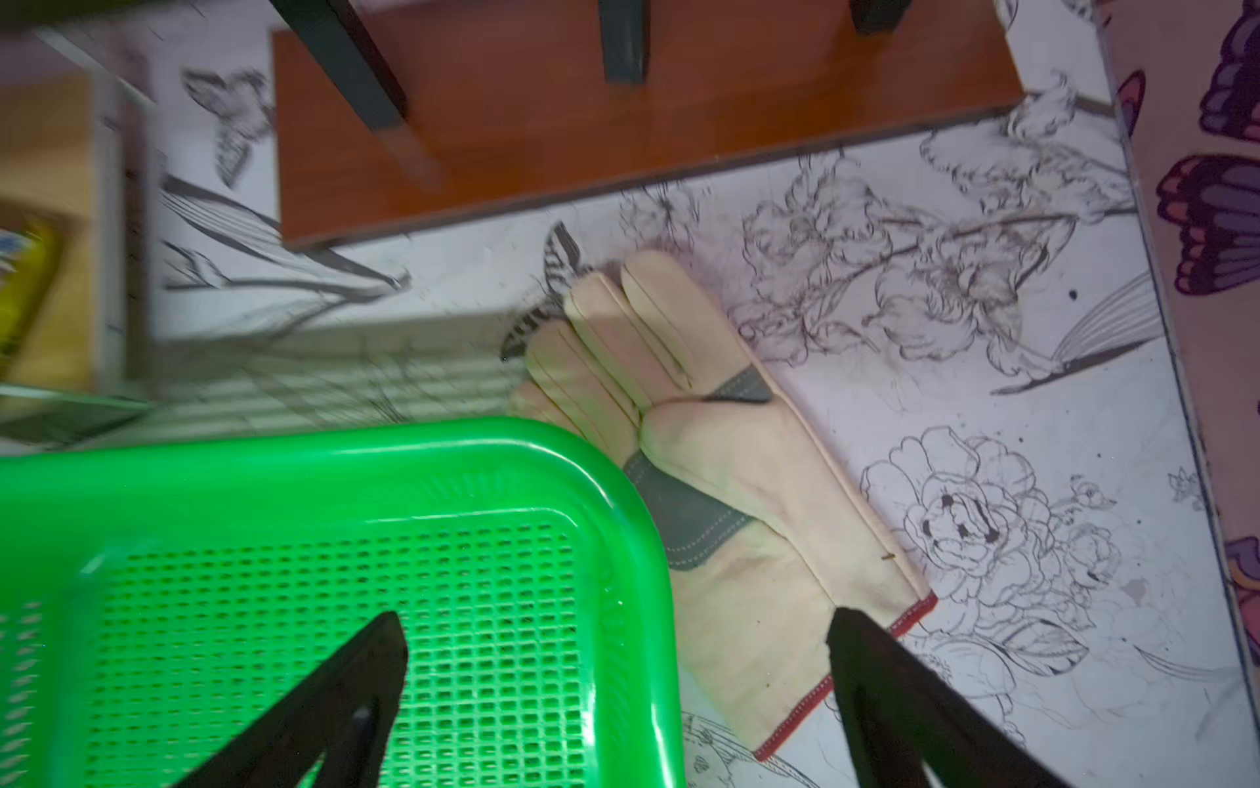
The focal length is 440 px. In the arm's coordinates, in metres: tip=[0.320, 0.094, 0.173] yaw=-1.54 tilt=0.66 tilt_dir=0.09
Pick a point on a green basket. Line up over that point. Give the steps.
Green basket: pixel (655, 580)
Spot straight below the gripper: (630, 574)
Gap right in the picture ≈ 0.009 m
Gap up in the picture ≈ -0.001 m
Picture right, in the arm's axes = (cos(yaw), sin(yaw)) = (cos(-1.54), sin(-1.54)) = (0.031, -1.000)
Picture up, in the arm's axes = (-sin(yaw), cos(yaw)) = (1.000, 0.031)
Move = gap right × picture right + gap up × picture up = 0.009 × (0.031, -1.000) + (-0.001) × (1.000, 0.031) = (-0.001, -0.009) m
Target = tip + move = (0.320, 0.094) + (-0.001, -0.009) = (0.319, 0.085) m
Length of the move = √((-0.001)² + (-0.009)²) = 0.009 m
Already lined up (within 0.02 m)? 0.009 < 0.02, so yes
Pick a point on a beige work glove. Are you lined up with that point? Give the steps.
Beige work glove: pixel (736, 477)
Spot straight below the gripper: (630, 574)
Gap right in the picture ≈ 0.056 m
Gap up in the picture ≈ 0.033 m
Picture right, in the arm's axes = (cos(yaw), sin(yaw)) = (cos(-1.54), sin(-1.54)) = (0.031, -1.000)
Picture up, in the arm's axes = (-sin(yaw), cos(yaw)) = (1.000, 0.031)
Move = gap right × picture right + gap up × picture up = 0.056 × (0.031, -1.000) + 0.033 × (1.000, 0.031) = (0.035, -0.055) m
Target = tip + move = (0.320, 0.094) + (0.035, -0.055) = (0.355, 0.039) m
Length of the move = √(0.035² + (-0.055)²) = 0.065 m
Lined up (within 0.02 m)? 0.065 ≥ 0.02, so no
